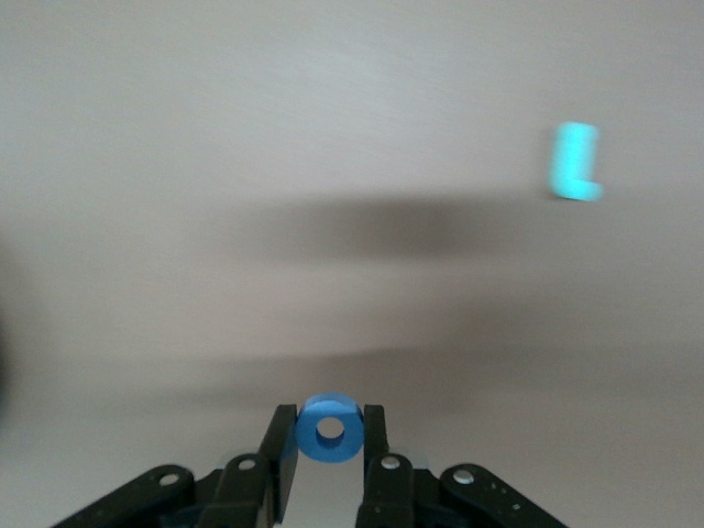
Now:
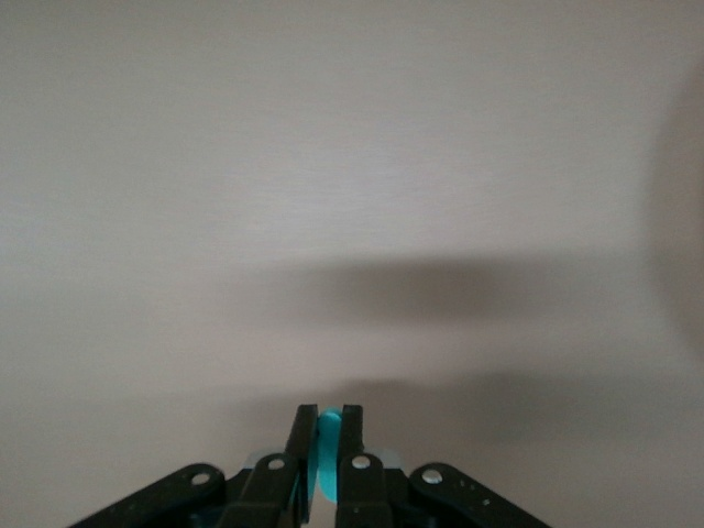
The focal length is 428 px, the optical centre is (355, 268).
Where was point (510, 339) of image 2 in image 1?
[590, 73]
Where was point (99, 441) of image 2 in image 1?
[135, 199]
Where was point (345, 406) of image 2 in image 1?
on the gripper
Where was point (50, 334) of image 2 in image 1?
[70, 75]
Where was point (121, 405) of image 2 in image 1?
[157, 157]
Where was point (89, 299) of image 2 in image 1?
[113, 30]
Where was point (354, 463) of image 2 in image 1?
on the gripper
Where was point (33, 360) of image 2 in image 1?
[54, 106]
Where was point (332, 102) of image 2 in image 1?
out of view
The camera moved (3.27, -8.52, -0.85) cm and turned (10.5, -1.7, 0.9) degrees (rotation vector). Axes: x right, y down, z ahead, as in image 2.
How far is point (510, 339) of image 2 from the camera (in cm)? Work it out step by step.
Same point in image 1: (590, 73)
Lens distortion: small
With the camera's turn undone = (590, 73) rotated by (-10.5, 1.7, -0.9) degrees = (589, 156)
Disparity in y = 156 − 339 = -183 px
Pixels from centre = 156 − 268 = -112 px
Depth = (focal length × move down − pixels from centre × move ahead) / disparity = (428 × (-8.52) − (-112) × (-0.85)) / (-183) = (-3646.56 − 95.2) / (-183) = -3741.76 / (-183) = 20.4 cm
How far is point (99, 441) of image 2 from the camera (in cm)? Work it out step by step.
Same point in image 1: (135, 199)
Lens distortion: small
With the camera's turn undone = (135, 199) rotated by (-10.5, 1.7, -0.9) degrees = (153, 282)
Disparity in y = 282 − 441 = -159 px
Pixels from centre = 282 − 268 = 14 px
Depth = (focal length × move down − pixels from centre × move ahead) / disparity = (428 × (-8.52) − 14 × (-0.85)) / (-159) = (-3646.56 − (-11.9)) / (-159) = -3634.66 / (-159) = 22.9 cm
